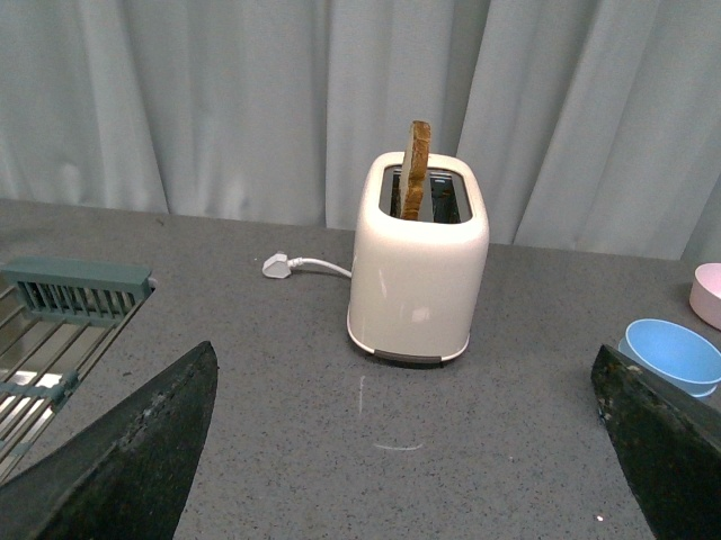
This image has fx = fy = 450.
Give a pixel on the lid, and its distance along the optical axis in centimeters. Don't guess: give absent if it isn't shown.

absent

Point to a grey rack. Don't guess: give absent if it isn't shown.

x=56, y=326

